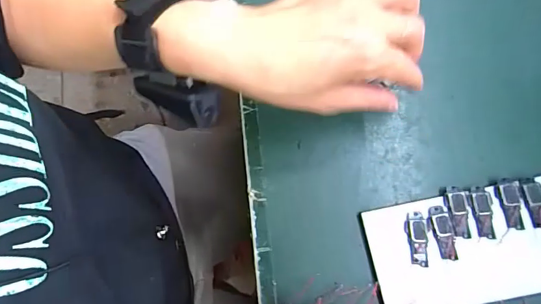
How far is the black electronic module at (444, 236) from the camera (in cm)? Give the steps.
Edge pixels: (436, 205), (450, 260)
Physical span ≈ 4.2 cm
Span in pixels = √((450 − 436)² + (260 − 205)²) = 57 px
Focal length ≈ 410 px
Depth = focal length × physical span ÷ span in pixels = 410 × 4.2 ÷ 57 = 30.2 cm
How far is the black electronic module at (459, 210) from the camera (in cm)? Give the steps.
Edge pixels: (454, 188), (463, 238)
Physical span ≈ 3.8 cm
Span in pixels = √((463 − 454)² + (238 − 188)²) = 51 px
Depth = focal length × physical span ÷ span in pixels = 410 × 3.8 ÷ 51 = 30.5 cm
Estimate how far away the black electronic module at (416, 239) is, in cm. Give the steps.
Edge pixels: (413, 212), (421, 266)
Physical span ≈ 4.1 cm
Span in pixels = √((421 − 413)² + (266 − 212)²) = 55 px
Depth = focal length × physical span ÷ span in pixels = 410 × 4.1 ÷ 55 = 30.6 cm
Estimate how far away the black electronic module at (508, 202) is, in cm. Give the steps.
Edge pixels: (506, 180), (513, 228)
Physical span ≈ 3.7 cm
Span in pixels = √((513 − 506)² + (228 − 180)²) = 49 px
Depth = focal length × physical span ÷ span in pixels = 410 × 3.7 ÷ 49 = 31.0 cm
